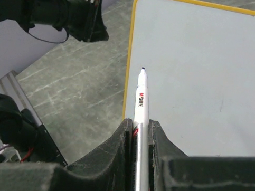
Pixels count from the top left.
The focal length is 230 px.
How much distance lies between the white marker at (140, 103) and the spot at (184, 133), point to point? 24.6 cm
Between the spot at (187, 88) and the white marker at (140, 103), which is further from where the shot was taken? the spot at (187, 88)
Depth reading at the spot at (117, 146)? 9.9 cm
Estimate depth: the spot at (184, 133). 38.5 cm
